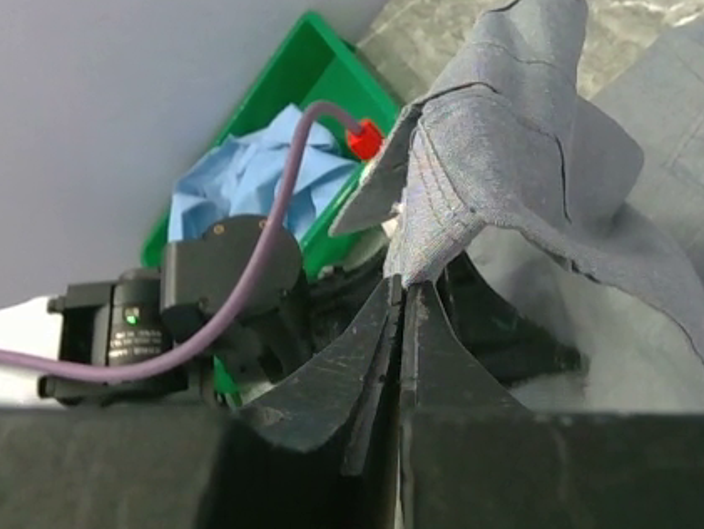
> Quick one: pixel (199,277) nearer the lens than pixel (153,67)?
Yes
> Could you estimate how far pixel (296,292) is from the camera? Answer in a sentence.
The camera is 0.337 metres from pixel (296,292).
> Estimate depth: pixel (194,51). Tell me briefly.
Somewhere near 0.705 metres.
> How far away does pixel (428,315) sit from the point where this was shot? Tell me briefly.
Estimated at 0.115 metres.
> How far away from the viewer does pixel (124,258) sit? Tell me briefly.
Estimated at 0.872 metres.
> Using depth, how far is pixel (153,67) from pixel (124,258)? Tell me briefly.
Estimated: 0.271 metres.
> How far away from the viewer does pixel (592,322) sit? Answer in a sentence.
I'd say 0.427 metres.
